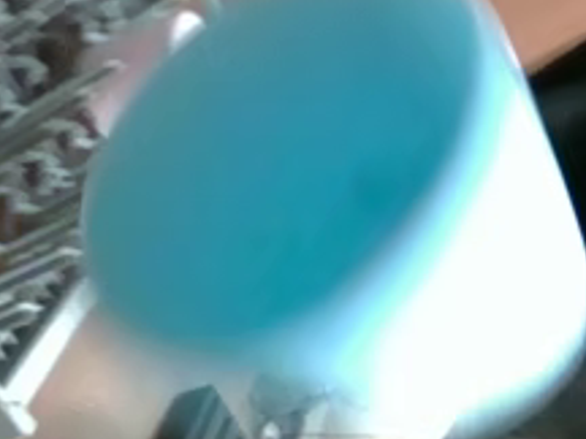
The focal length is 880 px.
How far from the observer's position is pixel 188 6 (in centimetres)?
77.3

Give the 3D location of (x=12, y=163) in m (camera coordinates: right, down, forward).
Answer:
(-0.176, -0.036, 0.541)

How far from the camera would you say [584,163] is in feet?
0.76

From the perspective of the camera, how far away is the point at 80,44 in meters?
0.68

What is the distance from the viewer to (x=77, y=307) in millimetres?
535

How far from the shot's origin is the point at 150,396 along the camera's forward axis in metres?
0.63

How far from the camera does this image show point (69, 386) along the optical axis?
549mm

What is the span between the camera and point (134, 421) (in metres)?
0.60

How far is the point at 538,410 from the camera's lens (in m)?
0.17

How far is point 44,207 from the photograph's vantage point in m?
0.55
